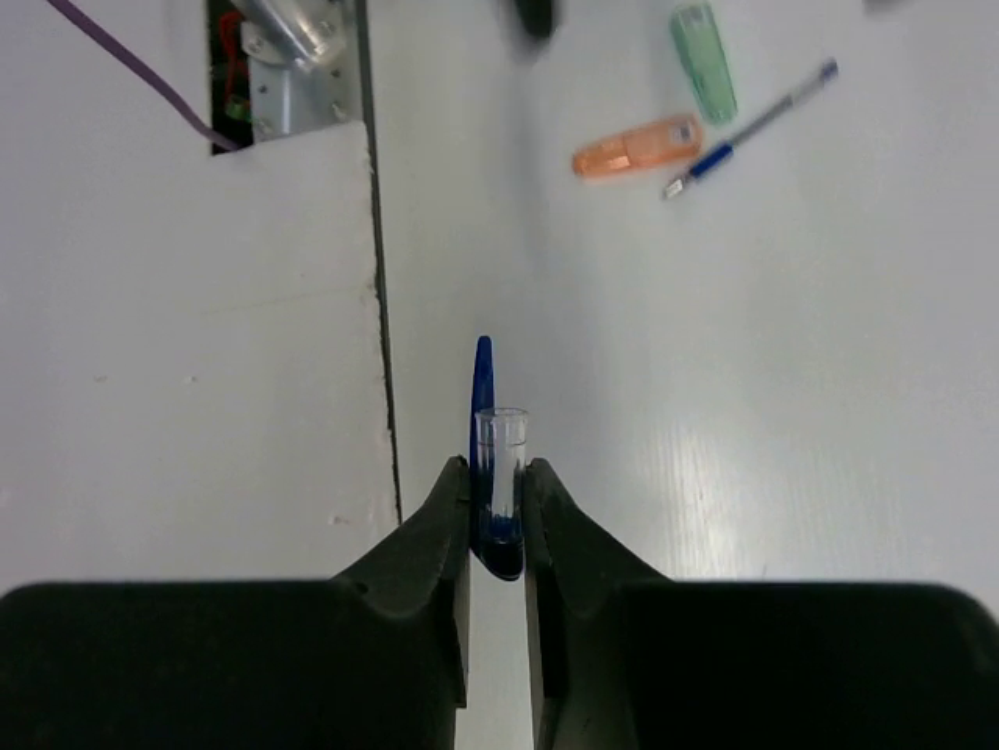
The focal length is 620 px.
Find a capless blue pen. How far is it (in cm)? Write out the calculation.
Pixel: (720, 155)
Opposite edges: (663, 197), (837, 64)
Span in the image = √((837 - 663)² + (197 - 64)²) = 219 px
Real span ≈ 14.0 cm
Depth = focal length × real span / span in the image = 620 × 14.0 / 219 = 39.6 cm
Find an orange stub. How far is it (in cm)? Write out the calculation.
Pixel: (664, 141)
Opposite edges: (573, 163), (701, 132)
Span in the image = √((701 - 573)² + (163 - 132)²) = 132 px
Real span ≈ 8.4 cm
Depth = focal length × real span / span in the image = 620 × 8.4 / 132 = 39.5 cm
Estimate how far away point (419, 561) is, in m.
0.09
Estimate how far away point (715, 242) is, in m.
0.40
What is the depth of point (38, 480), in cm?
47.3
